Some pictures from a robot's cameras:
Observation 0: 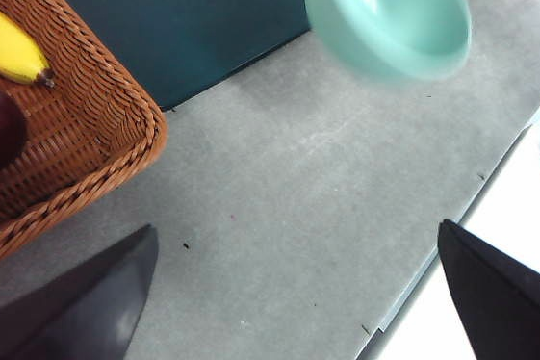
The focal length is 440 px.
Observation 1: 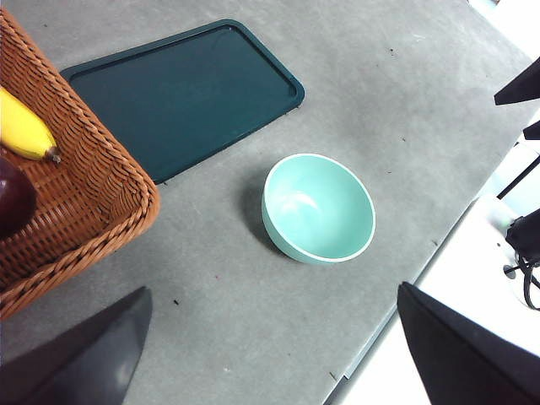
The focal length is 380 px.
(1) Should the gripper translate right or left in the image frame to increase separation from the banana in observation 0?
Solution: Right
